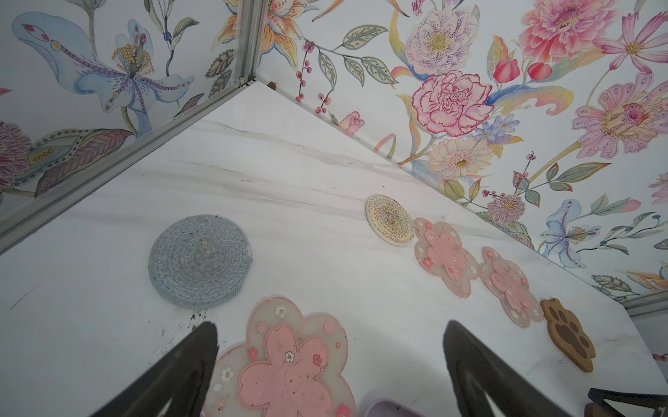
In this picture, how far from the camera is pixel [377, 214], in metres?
0.436 metres
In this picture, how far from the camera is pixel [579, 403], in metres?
0.383 metres
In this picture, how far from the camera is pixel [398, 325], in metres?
0.330 metres
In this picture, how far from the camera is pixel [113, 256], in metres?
0.243 metres
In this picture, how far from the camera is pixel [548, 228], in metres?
0.619 metres
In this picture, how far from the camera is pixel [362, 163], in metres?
0.517 metres
